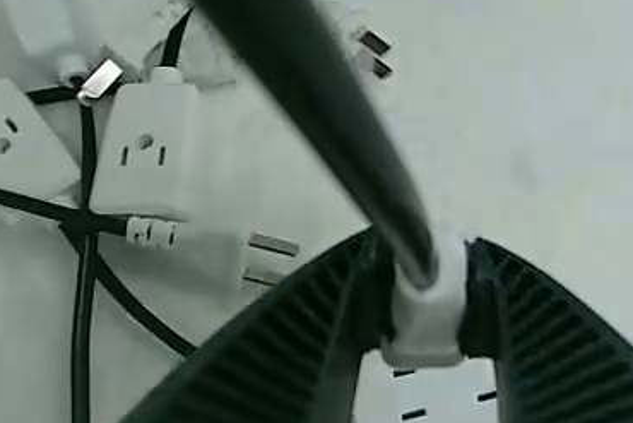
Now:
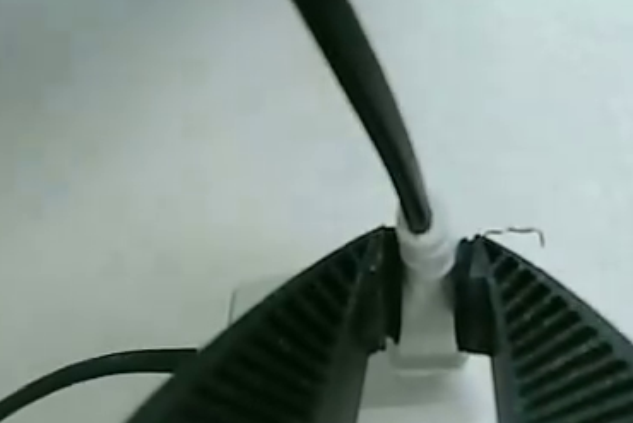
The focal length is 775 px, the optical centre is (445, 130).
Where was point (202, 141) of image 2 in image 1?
out of view
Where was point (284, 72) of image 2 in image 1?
out of view
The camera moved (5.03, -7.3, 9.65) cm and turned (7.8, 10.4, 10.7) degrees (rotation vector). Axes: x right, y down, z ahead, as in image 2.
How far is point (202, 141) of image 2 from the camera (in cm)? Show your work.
In image 1: out of view, so can't triangulate
Estimated depth ≈ 24.9 cm
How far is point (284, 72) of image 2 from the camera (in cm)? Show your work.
In image 1: out of view, so can't triangulate
Estimated depth ≈ 26.6 cm
